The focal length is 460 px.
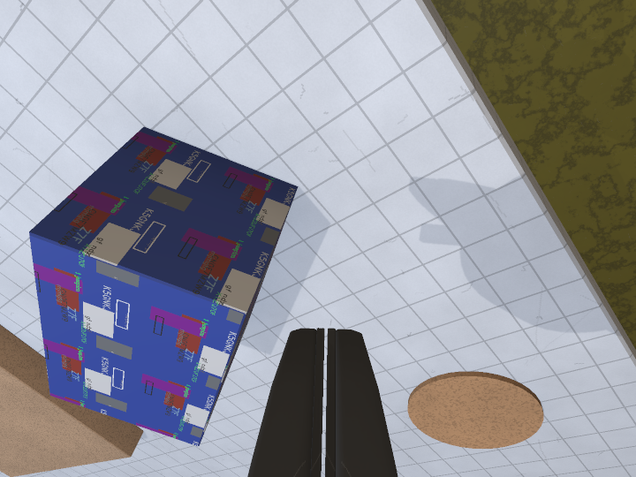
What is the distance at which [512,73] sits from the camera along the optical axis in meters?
1.054

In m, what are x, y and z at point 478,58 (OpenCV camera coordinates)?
(0.365, -0.409, 1.048)

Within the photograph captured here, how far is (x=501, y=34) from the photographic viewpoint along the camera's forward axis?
1009mm

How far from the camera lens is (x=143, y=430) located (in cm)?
46.2

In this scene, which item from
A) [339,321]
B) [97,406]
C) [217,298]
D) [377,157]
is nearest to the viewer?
[217,298]

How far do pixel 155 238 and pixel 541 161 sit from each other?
3.897ft

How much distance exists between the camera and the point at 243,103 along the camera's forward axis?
22.0 cm

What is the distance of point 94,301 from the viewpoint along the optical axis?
187 mm

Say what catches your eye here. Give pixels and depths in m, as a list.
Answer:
- coaster [475,410]: 0.331 m
- box [155,281]: 0.172 m

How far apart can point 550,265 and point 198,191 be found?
0.610 feet

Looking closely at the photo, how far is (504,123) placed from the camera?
3.701 feet

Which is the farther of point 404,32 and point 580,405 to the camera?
point 580,405

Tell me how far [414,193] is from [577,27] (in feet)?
3.244

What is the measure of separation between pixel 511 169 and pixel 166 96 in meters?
0.169

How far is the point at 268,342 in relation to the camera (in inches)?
13.10

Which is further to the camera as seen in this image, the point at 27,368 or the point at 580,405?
the point at 27,368

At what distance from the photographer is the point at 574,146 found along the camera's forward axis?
1.131m

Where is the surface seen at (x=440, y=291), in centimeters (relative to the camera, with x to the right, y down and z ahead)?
(7.2, 3.1, 27.1)
